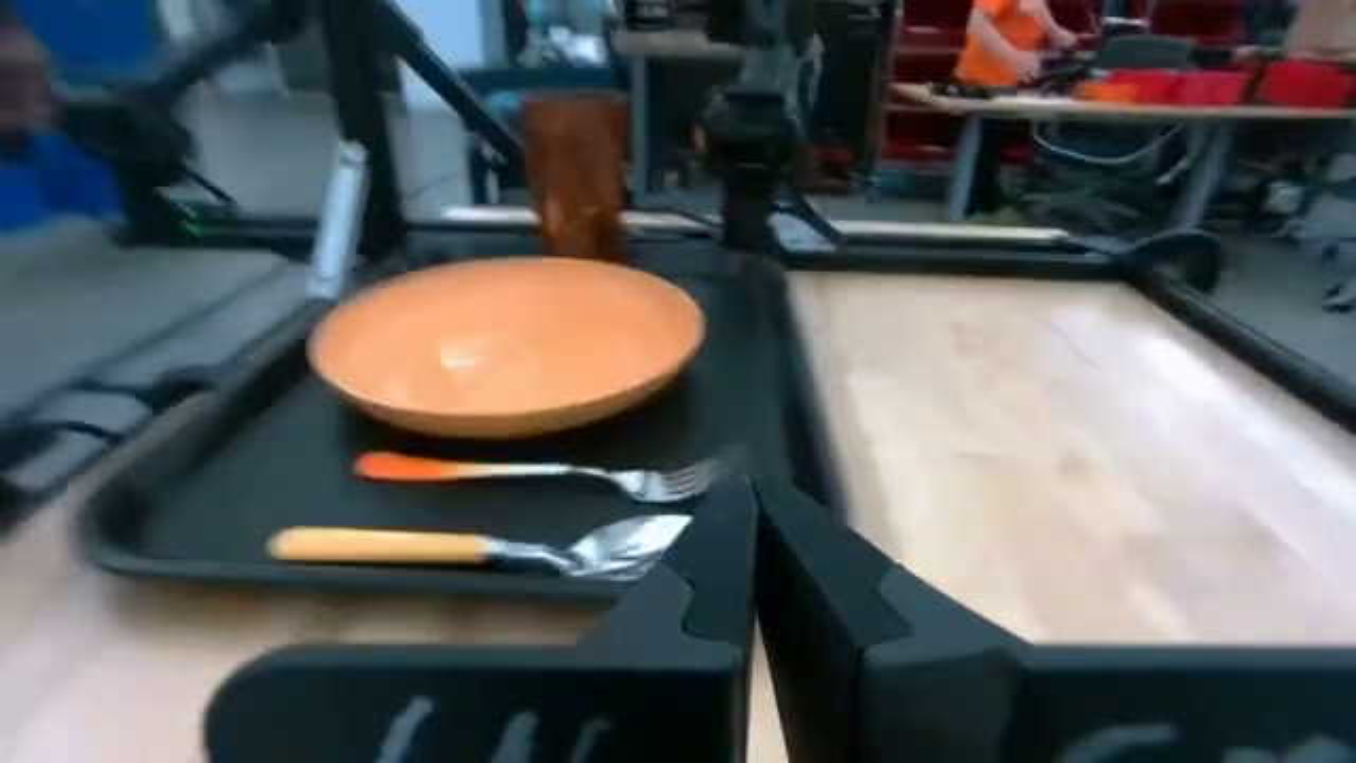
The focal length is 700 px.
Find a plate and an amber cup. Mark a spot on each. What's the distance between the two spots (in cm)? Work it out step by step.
Plate: pixel (505, 348), depth ~ 49.1 cm
Amber cup: pixel (573, 119), depth ~ 51.9 cm
Gap across the image ~ 17.9 cm
Depth gap = 51.9 - 49.1 = 2.8 cm
Total distance = sqrt(gap across the image**2 + depth gap**2) = sqrt(17.9**2 + 2.8**2) = 18.1 cm
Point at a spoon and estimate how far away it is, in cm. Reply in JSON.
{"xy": [615, 554], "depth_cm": 30.5}
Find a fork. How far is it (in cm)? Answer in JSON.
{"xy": [674, 486], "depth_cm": 35.9}
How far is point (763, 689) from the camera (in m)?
0.256
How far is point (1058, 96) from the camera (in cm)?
280.8
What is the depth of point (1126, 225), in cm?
340.4
